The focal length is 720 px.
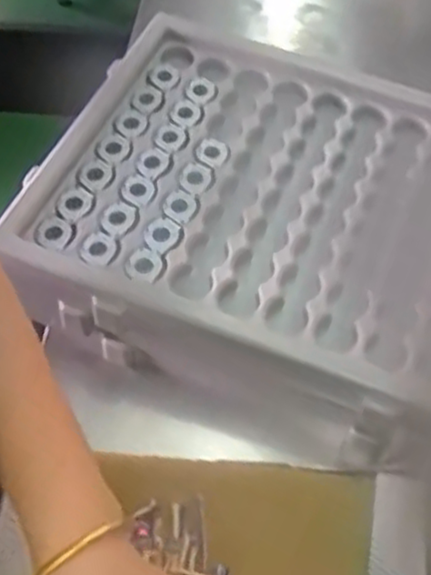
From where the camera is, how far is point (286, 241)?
1.803 ft

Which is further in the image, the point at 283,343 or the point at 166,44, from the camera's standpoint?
the point at 166,44

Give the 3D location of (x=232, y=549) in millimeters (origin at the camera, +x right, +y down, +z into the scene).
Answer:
(11, 159, 442)

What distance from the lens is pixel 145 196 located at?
1.824 ft

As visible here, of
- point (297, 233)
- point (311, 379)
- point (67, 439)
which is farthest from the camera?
point (297, 233)

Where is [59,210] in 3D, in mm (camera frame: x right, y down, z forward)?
(-116, -58, 547)

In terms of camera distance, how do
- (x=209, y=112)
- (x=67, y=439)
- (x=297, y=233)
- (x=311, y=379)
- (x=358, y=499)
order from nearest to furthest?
1. (x=67, y=439)
2. (x=358, y=499)
3. (x=311, y=379)
4. (x=297, y=233)
5. (x=209, y=112)

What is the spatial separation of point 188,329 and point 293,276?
0.295 ft

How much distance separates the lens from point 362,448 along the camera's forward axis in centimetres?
52.0

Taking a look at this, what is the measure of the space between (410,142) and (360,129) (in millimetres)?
44

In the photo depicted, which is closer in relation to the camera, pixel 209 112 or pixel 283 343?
pixel 283 343

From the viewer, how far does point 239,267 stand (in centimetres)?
52.6

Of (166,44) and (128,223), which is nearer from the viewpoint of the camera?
(128,223)

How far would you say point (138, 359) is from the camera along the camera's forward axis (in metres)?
0.550

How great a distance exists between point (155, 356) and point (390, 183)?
0.230 m

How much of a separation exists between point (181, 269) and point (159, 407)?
134mm

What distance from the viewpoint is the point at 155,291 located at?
507 millimetres

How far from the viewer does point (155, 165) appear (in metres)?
0.575

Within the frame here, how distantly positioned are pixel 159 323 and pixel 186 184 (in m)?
0.126

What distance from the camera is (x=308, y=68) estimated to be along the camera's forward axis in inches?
24.86

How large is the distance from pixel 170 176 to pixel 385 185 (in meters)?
0.172

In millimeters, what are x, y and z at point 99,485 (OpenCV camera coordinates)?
(-58, 99, 371)

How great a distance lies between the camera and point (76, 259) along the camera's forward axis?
0.521m
